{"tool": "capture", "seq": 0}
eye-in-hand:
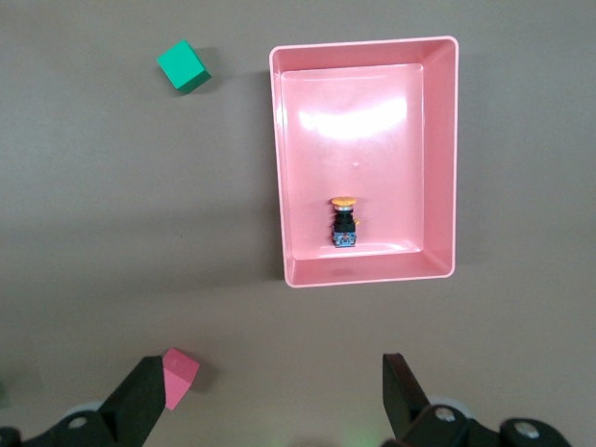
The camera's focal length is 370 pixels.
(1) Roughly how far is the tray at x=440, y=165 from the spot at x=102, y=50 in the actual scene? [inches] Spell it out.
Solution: Twenty-one inches
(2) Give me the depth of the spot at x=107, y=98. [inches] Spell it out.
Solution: Twenty-two inches
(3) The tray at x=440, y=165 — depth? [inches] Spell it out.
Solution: Twenty-one inches
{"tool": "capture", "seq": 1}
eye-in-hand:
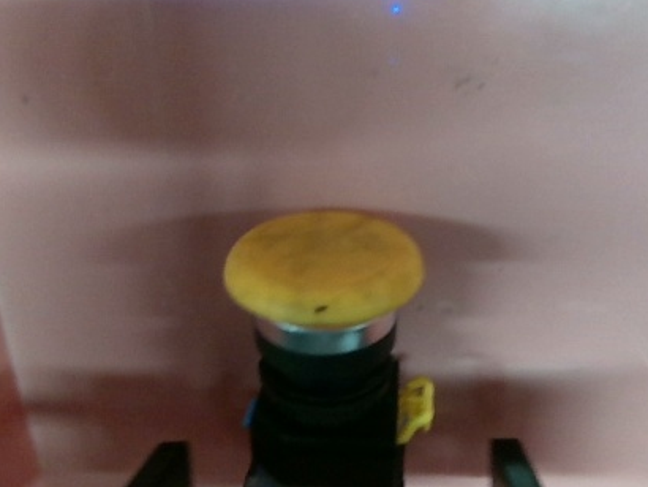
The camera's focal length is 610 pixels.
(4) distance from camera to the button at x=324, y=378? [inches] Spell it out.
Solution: Five inches
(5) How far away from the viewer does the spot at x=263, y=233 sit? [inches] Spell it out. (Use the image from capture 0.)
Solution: Twenty-four inches
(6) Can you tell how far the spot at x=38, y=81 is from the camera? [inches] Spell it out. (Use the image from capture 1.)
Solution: Five inches
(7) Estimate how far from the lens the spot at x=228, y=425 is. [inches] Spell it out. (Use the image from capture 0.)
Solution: Twenty-seven inches
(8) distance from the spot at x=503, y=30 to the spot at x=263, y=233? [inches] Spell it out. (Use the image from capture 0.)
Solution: Nineteen inches
